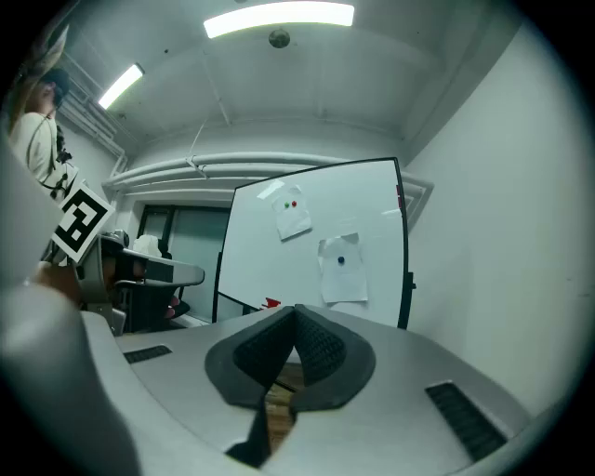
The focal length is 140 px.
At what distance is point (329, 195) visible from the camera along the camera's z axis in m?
0.743

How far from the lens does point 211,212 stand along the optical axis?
1.918 meters

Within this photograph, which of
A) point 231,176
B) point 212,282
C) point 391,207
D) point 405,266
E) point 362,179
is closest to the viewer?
point 405,266

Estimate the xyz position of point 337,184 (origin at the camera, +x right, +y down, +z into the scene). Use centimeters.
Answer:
(21.9, -28.1, 73.8)

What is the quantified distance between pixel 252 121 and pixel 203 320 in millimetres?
3182

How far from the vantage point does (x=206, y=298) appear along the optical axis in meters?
1.693

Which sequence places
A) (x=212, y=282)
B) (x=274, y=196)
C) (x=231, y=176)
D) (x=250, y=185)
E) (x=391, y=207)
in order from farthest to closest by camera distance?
(x=212, y=282)
(x=231, y=176)
(x=250, y=185)
(x=274, y=196)
(x=391, y=207)

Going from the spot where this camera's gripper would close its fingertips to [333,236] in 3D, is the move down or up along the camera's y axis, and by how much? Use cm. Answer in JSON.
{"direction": "up", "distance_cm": 4.6}

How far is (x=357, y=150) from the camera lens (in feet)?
5.701

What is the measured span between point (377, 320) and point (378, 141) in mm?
2388

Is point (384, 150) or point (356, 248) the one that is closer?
point (356, 248)

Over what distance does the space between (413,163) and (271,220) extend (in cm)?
214.4

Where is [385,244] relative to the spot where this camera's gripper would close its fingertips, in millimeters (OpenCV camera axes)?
(399, -14, 461)

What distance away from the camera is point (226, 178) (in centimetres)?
156.9

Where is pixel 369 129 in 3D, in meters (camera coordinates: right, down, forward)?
(1.159, -1.701, 1.798)

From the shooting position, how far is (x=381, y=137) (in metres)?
1.771

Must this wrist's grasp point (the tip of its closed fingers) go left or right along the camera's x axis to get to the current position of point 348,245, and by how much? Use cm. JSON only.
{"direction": "right", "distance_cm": 24.6}

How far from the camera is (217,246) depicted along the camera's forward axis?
5.948 ft

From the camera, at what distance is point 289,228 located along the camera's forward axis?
0.808 meters

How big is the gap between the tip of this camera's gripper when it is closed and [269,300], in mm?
748

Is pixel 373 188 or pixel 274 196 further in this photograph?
pixel 274 196

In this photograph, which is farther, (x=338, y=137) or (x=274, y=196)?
(x=338, y=137)

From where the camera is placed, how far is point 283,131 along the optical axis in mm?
1810

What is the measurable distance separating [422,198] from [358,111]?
1567 millimetres

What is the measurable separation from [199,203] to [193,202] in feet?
0.309

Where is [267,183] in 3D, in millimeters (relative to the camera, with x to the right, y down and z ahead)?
(-222, -379, 983)

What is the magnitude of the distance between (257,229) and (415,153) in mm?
2318
